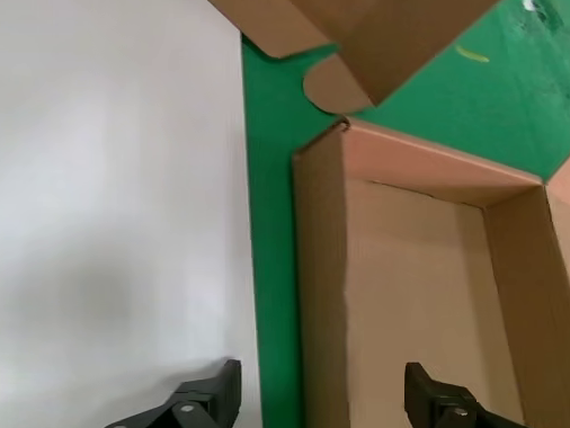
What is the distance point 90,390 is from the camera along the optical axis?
17.2 centimetres

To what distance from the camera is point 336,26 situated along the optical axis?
294 millimetres

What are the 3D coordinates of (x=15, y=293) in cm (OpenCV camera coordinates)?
(-10.2, 3.0, 17.0)

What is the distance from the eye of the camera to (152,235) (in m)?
0.203

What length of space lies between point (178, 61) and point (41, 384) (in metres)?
0.168

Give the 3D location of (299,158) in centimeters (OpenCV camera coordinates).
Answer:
(0.8, -3.2, 25.1)

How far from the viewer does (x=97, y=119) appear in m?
0.208

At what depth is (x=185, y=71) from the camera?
0.792 ft

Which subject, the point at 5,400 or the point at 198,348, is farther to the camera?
the point at 198,348

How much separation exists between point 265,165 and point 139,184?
71 millimetres

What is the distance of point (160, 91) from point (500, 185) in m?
0.222

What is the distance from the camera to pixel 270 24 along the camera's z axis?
11.12 inches

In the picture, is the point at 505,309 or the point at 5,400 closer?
the point at 5,400

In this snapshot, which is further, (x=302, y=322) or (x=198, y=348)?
(x=302, y=322)

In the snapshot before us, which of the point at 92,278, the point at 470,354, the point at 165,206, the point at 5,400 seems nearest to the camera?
the point at 5,400

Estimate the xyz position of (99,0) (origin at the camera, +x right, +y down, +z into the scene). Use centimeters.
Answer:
(-9.6, -11.1, 22.8)

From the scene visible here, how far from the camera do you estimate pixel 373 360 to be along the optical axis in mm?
239

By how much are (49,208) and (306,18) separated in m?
0.208

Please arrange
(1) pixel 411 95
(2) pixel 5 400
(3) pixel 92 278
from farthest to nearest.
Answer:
(1) pixel 411 95
(3) pixel 92 278
(2) pixel 5 400

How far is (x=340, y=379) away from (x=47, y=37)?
20.7 centimetres

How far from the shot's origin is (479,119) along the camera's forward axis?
380 mm

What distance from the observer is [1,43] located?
197mm

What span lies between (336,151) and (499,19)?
14.44 inches
